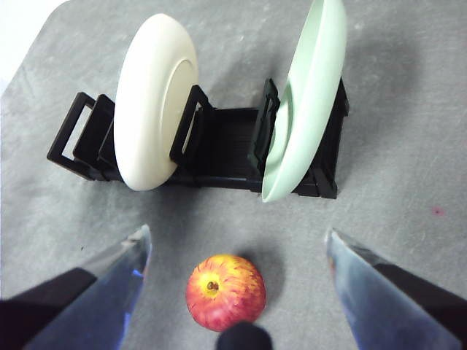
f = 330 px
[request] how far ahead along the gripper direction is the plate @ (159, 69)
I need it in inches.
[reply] 8.0 in
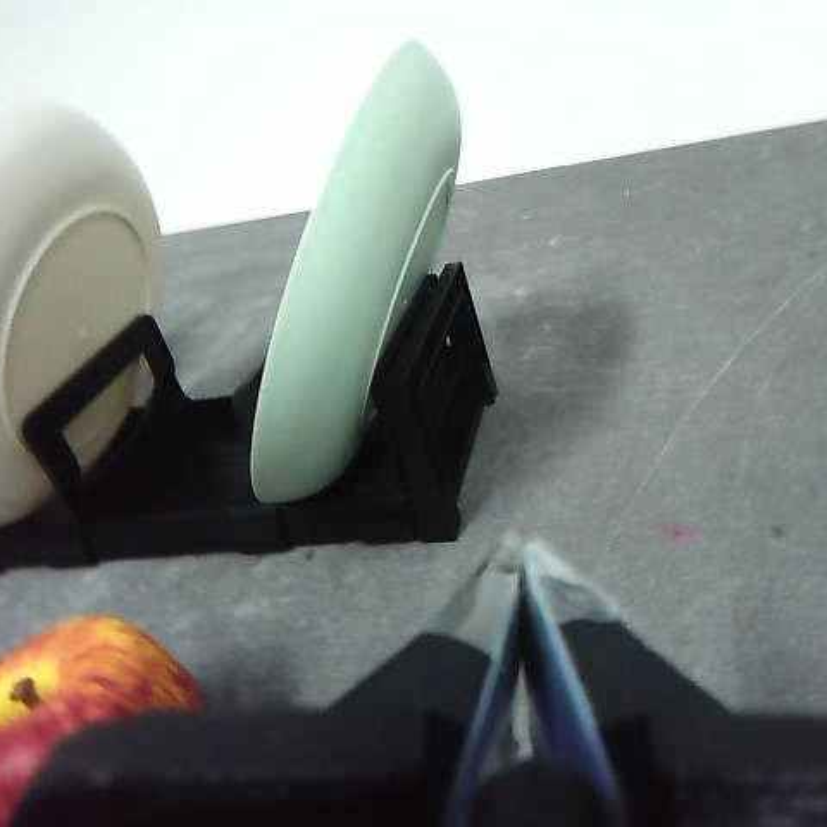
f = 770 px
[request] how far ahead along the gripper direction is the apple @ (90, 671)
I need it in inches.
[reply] 2.4 in
